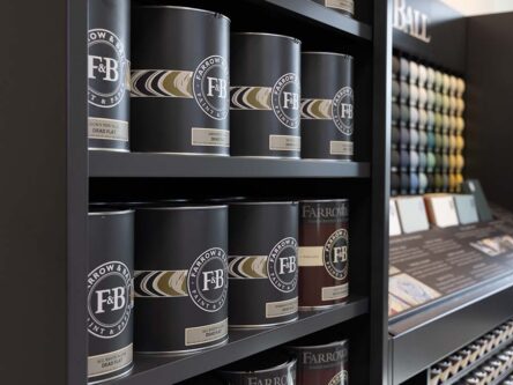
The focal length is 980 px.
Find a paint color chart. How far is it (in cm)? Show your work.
Location: (426, 128)
Endpoints: (423, 64), (429, 191)
Span in the image = sqrt((429 - 423)^2 + (191 - 64)^2) = 127 px
True span ≈ 37.1 cm
Depth = focal length * true span / span in the image = 980 * 37.1 / 127 = 286.3 cm
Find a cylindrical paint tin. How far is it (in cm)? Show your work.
Location: (110, 293)
Endpoints: (108, 378), (110, 209)
Span in the image = sqrt((110 - 108)^2 + (378 - 209)^2) = 169 px
True span ≈ 22.9 cm
Depth = focal length * true span / span in the image = 980 * 22.9 / 169 = 132.8 cm
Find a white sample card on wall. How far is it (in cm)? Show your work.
Location: (394, 220)
Endpoints: (392, 199), (395, 235)
Span in the image = sqrt((395 - 392)^2 + (235 - 199)^2) = 36 px
True span ≈ 8.9 cm
Depth = focal length * true span / span in the image = 980 * 8.9 / 36 = 242.3 cm
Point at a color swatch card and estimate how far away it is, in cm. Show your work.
Location: (478, 199)
Endpoints: (469, 179), (489, 220)
Span in the image = sqrt((489 - 469)^2 + (220 - 179)^2) = 46 px
True span ≈ 13.7 cm
Depth = focal length * true span / span in the image = 980 * 13.7 / 46 = 291.9 cm
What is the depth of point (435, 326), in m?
1.90
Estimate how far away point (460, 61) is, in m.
3.13
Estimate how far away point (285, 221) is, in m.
1.55
